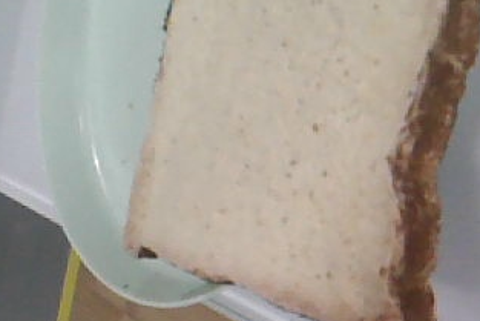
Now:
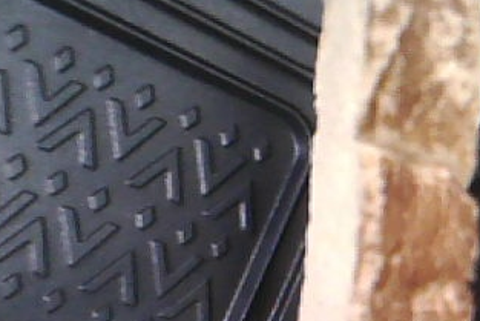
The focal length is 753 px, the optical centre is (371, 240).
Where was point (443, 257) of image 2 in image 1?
moved
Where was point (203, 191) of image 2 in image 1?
out of view
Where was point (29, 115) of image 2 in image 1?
out of view
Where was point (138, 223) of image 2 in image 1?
out of view
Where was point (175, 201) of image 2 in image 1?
out of view
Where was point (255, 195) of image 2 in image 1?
out of view
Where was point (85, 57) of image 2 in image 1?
out of view
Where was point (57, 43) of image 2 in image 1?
out of view
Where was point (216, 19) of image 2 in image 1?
out of view
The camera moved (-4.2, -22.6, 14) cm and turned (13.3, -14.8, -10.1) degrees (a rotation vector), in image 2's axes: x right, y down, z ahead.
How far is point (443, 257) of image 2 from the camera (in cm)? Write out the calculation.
Match in image 1: it moved, so can't triangulate
Depth by eye: about 9.9 cm
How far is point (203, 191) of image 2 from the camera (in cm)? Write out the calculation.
Match in image 1: out of view, so can't triangulate
Depth by eye: about 23.5 cm
